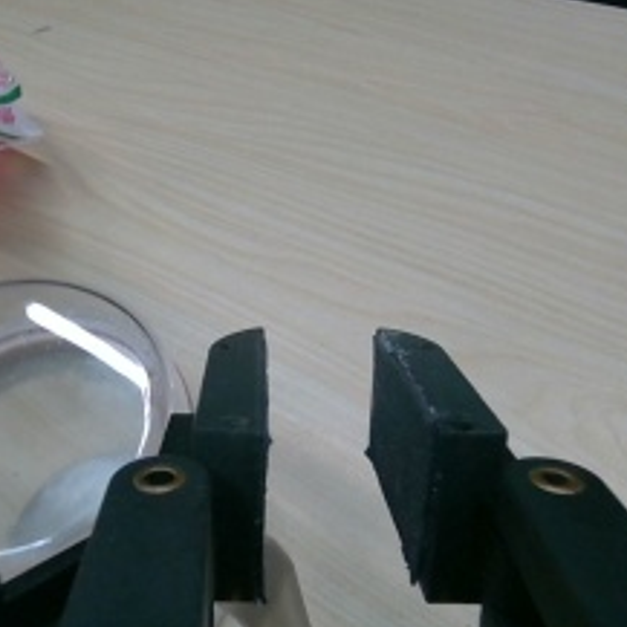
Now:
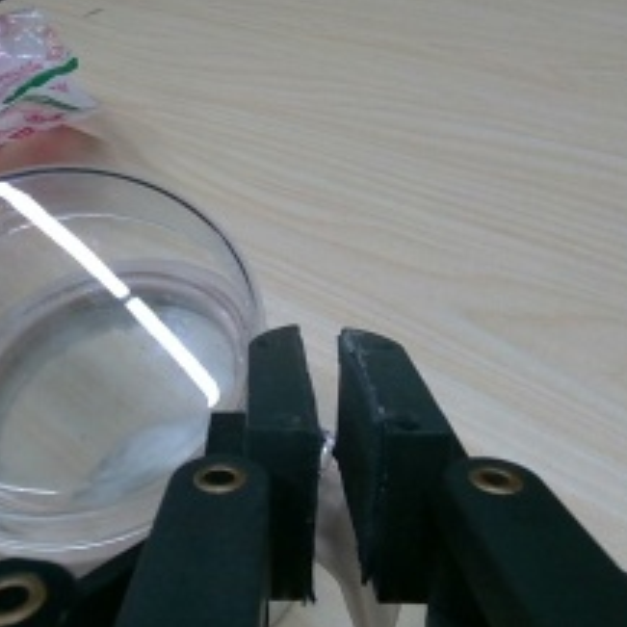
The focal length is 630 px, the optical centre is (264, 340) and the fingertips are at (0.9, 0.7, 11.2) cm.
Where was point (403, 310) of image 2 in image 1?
[329, 345]
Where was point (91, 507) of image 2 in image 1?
[19, 541]
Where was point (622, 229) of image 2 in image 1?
[533, 271]
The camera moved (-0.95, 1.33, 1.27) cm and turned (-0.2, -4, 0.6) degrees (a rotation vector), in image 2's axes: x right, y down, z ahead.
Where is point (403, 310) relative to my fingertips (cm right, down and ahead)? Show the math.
Same point in image 1: (329, 345)
Lens distortion: small
Without the rotation = (329, 345) rotated by (0.2, 4, -0.6) degrees = (374, 342)
Parallax in y = 342 - 310 = 32 px
Pixels from centre = 342 - 340 = 2 px
Depth = (focal length · move down - pixels from centre · move ahead) / parallax = (630 · 1.33 - 2 · 1.27) / 32 = (837.9 - 2.54) / 32 = 835.36 / 32 = 26.1 cm
Right of the camera = (x - centre x) · depth / focal length = (403 - 264) · 26.1 / 630 = 5.8 cm
Down from the camera = (y - centre y) · depth / focal length = (310 - 340) · 26.1 / 630 = -1.2 cm
From the fingertips = (right, down, depth) - fingertips = (5.8, -1.2, 26.1) - (0.9, 0.7, 11.2) = (4.9, -1.9, 14.9) cm
Between the fingers? no
